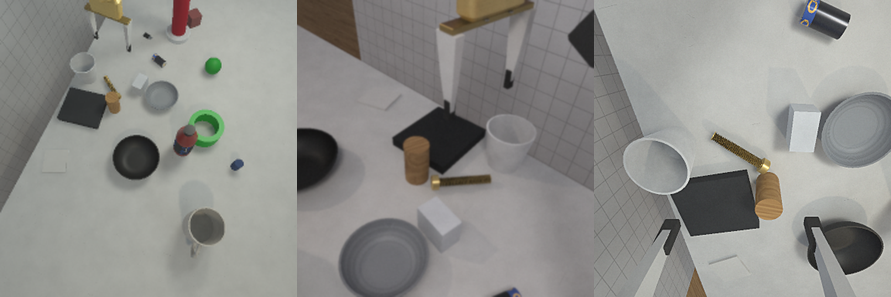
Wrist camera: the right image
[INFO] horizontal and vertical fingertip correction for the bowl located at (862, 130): 17 centimeters to the right, 0 centimeters up
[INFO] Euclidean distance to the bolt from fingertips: 17 centimeters
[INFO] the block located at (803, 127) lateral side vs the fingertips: right
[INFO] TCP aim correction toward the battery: 9 centimeters to the right, 14 centimeters up
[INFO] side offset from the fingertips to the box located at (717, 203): 6 centimeters to the left
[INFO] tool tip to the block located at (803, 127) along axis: 14 centimeters
